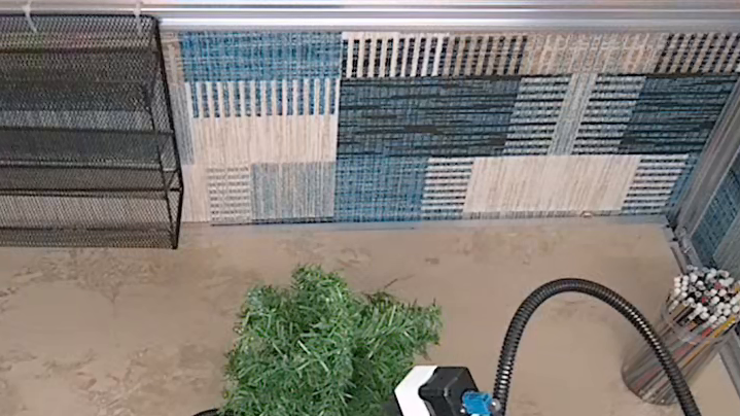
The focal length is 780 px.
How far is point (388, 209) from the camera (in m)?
1.26
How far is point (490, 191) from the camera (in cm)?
123.8
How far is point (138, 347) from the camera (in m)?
1.09
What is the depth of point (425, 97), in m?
1.10
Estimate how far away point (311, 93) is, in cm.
109.7
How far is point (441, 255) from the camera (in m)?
1.20
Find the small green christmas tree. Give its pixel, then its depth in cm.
(316, 359), 64.1 cm
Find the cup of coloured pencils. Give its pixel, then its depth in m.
(697, 311), 0.897 m
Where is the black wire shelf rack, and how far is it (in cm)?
(14, 130), 113.1 cm
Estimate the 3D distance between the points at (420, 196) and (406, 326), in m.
0.58
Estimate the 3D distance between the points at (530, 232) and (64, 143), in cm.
72.6
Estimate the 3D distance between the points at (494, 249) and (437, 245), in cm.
8.6
